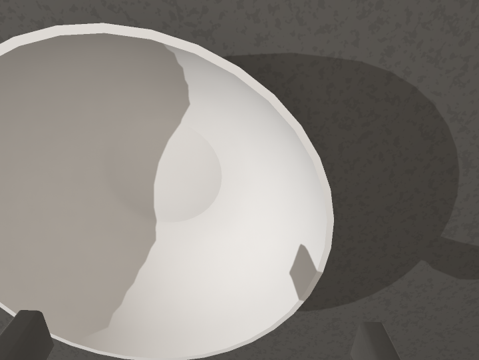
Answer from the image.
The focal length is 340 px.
With respect to the fingers, point (242,272) is located on the right.
To center on the bowl at (152,195), the arm must translate left.
Depth-wise, along the approach, the bowl at (152,195) lies in front of the fingers by 112 millimetres.
